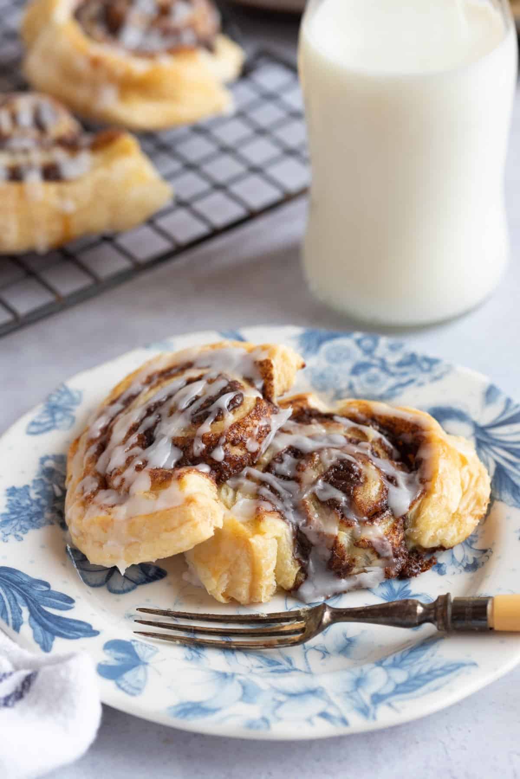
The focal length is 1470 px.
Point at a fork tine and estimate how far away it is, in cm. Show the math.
Position in the image: (229, 632)
Edge pixels: (134, 621), (302, 630)
Apparent size = sqrt((302 - 134)^2 + (630 - 621)^2) = 168 px
Physical size: about 5.5 cm
Distance = focal length * physical size / apparent size = 1470 * 5.5 / 168 = 48.1 cm
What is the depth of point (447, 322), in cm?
66.9
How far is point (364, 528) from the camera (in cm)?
49.8
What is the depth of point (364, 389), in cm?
58.2
